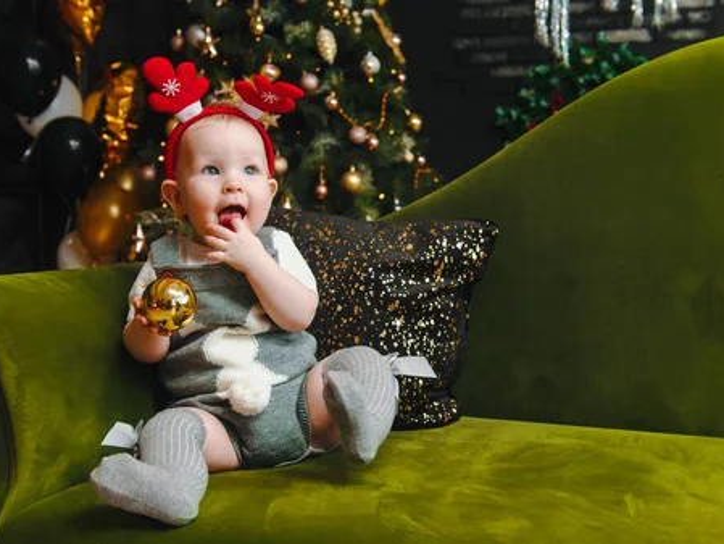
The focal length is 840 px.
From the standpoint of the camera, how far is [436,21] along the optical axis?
3975 millimetres

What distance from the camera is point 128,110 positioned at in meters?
3.57

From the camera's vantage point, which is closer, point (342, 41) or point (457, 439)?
point (457, 439)

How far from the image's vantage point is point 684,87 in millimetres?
1518

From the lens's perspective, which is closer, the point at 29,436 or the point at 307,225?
the point at 29,436

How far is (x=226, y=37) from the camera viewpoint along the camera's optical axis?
3203mm

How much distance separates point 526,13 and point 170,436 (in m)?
3.17

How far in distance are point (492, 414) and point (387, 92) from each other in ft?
6.43

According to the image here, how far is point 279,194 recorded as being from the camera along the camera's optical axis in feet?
10.2

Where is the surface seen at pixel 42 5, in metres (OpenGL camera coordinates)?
(-1.57, 1.31, -4.22)

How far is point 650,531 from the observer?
0.98 metres

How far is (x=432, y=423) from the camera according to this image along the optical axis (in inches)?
58.3

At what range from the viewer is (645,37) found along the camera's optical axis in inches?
145

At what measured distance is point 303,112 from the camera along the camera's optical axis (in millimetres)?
3190

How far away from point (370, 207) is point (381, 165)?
0.57 ft

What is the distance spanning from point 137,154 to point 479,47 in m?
1.64

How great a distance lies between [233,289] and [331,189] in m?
1.95

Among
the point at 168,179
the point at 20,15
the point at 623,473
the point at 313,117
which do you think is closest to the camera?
the point at 623,473

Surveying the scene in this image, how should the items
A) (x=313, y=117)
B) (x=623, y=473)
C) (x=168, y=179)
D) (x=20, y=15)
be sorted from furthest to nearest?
1. (x=20, y=15)
2. (x=313, y=117)
3. (x=168, y=179)
4. (x=623, y=473)

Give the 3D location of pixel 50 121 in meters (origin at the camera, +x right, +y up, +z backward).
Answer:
(-1.26, 0.61, -3.47)

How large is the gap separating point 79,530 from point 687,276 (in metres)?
1.07

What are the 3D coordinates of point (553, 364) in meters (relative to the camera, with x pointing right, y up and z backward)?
(0.36, -0.17, -1.56)
